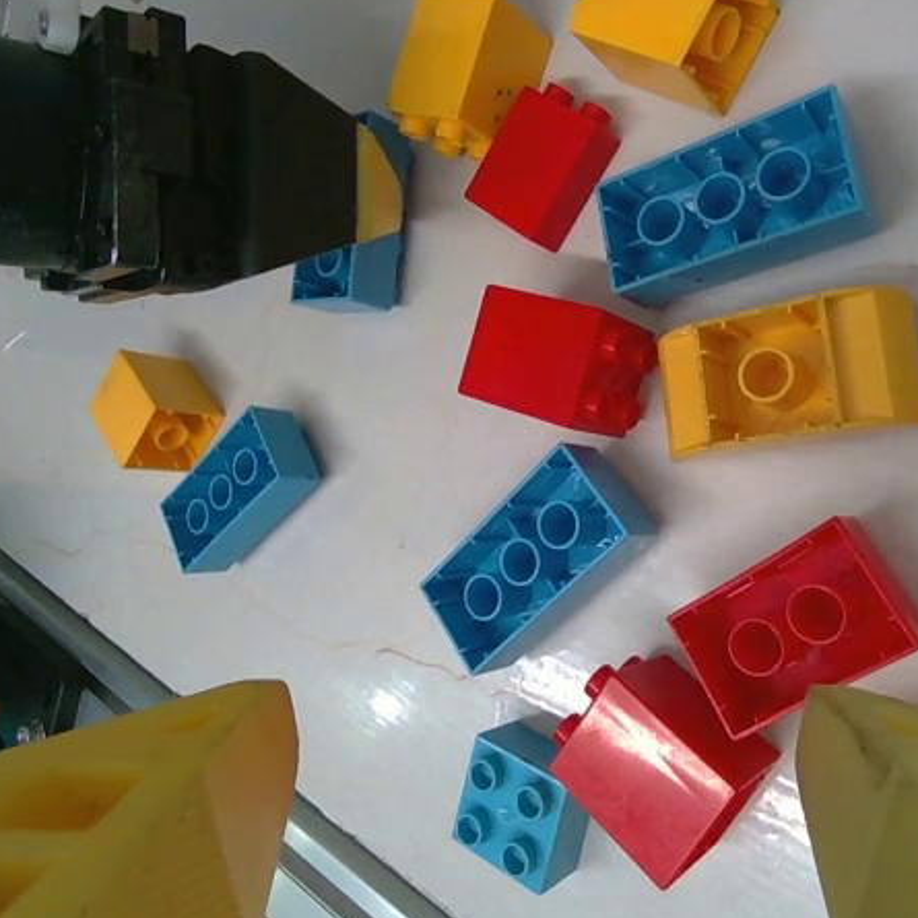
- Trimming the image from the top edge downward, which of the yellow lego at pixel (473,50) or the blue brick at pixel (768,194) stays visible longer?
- The blue brick.
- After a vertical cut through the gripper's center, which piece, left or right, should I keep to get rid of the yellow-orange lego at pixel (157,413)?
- Right.
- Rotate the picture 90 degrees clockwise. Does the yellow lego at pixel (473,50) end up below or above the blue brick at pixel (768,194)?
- Above.
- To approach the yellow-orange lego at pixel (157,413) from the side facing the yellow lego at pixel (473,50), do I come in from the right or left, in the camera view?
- Right.
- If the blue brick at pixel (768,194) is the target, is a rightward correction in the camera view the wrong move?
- No.
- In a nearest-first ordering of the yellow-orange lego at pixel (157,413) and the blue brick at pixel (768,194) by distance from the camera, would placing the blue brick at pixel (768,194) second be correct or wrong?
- Wrong.
